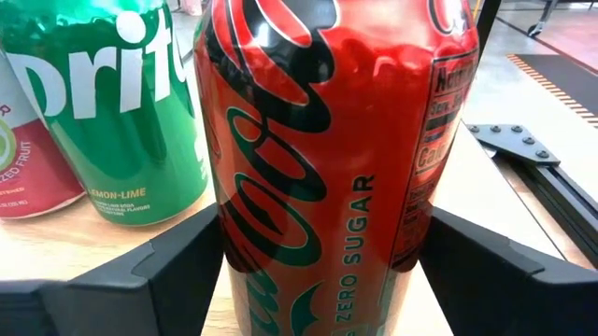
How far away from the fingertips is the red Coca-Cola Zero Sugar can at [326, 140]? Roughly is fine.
6 cm
